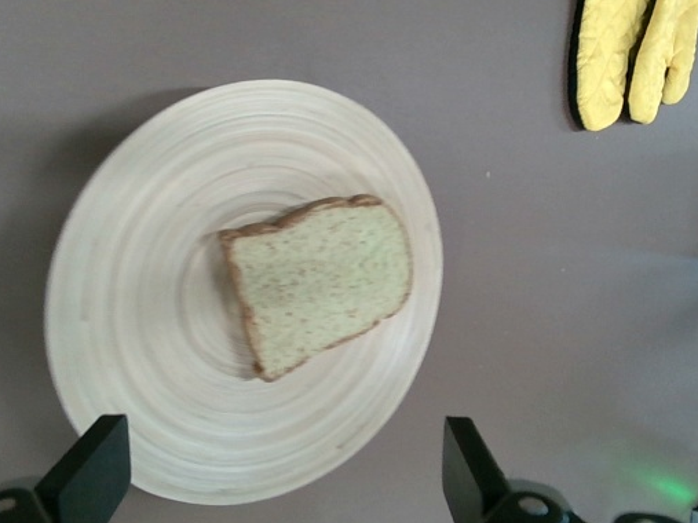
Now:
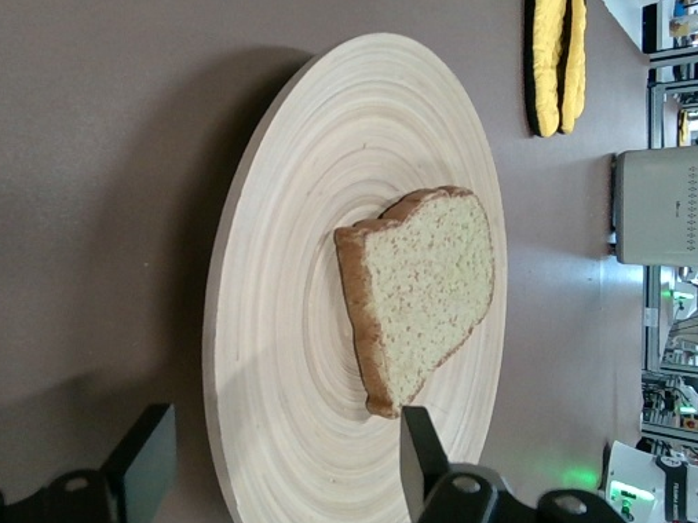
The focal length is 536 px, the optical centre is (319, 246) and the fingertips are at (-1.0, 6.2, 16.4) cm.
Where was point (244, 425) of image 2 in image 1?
[89, 362]
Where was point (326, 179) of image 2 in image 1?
[204, 193]
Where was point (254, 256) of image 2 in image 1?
[105, 253]
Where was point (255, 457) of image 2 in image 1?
[101, 385]
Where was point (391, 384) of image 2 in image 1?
[264, 355]
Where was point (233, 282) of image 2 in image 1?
[72, 272]
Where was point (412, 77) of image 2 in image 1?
[301, 108]
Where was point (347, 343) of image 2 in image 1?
[234, 318]
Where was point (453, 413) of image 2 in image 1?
[359, 389]
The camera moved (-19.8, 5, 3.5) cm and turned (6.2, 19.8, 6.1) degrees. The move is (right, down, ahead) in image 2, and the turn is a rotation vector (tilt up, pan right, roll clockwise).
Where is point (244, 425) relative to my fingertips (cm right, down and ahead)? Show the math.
Same point in image 1: (89, 362)
Lens distortion: small
Without the rotation = (89, 362) rotated by (-6.2, -19.8, -6.1) degrees = (-173, 507)
Parallax in x = -173 - 244 = -417 px
Pixels from centre = -173 - 319 = -492 px
Depth = (focal length * move right - pixels from centre * move ahead) / parallax = (536 * (-19.8) - (-492) * 3.5) / (-417) = (-10612.8 - (-1722)) / (-417) = -8890.8 / (-417) = 21.3 cm
Right of the camera = (x - centre x) * depth / focal length = (244 - 319) * 21.3 / 536 = -3.0 cm
Down from the camera = (y - centre y) * depth / focal length = (425 - 246) * 21.3 / 536 = 7.1 cm
Offset = (right, down, depth) - fingertips = (-3.0, 7.1, 21.3) - (-1.0, 6.2, 16.4) = (-2.0, 0.9, 4.9) cm
Would the fingertips close on that exact spot? no
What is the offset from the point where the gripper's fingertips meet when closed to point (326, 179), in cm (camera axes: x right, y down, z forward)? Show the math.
Same point in image 1: (204, 193)
Lens distortion: small
Without the rotation = (204, 193) rotated by (-6.2, -19.8, -6.1) degrees = (-16, 273)
Parallax in x = -16 - 326 = -342 px
Pixels from centre = -16 - 319 = -335 px
Depth = (focal length * move right - pixels from centre * move ahead) / parallax = (536 * (-19.8) - (-335) * 3.5) / (-342) = (-10612.8 - (-1172.5)) / (-342) = -9440.3 / (-342) = 27.6 cm
Right of the camera = (x - centre x) * depth / focal length = (326 - 319) * 27.6 / 536 = 0.4 cm
Down from the camera = (y - centre y) * depth / focal length = (179 - 246) * 27.6 / 536 = -3.5 cm
Offset = (right, down, depth) - fingertips = (0.4, -3.5, 27.6) - (-1.0, 6.2, 16.4) = (1.4, -9.7, 11.2) cm
Would the fingertips close on that exact spot? no
